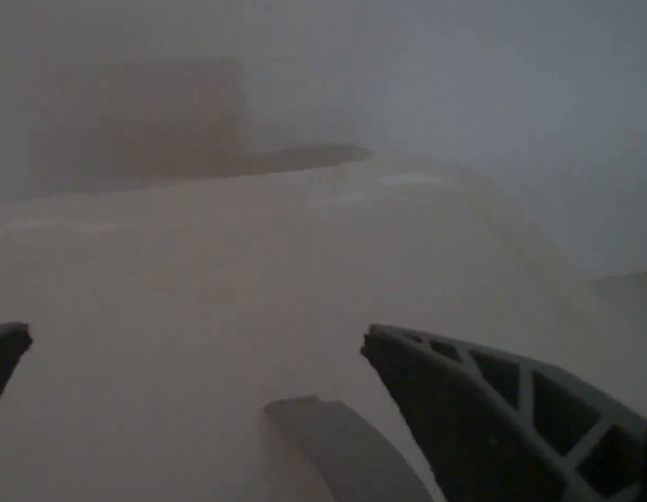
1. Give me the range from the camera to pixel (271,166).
44 centimeters.
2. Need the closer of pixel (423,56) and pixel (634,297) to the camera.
Pixel (423,56).
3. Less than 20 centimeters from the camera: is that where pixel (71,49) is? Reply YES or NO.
NO.
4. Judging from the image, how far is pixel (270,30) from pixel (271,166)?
12 centimeters.
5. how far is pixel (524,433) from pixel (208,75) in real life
35 centimeters.
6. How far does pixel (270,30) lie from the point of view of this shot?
36 centimeters.
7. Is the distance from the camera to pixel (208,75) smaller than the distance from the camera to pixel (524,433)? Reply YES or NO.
NO.
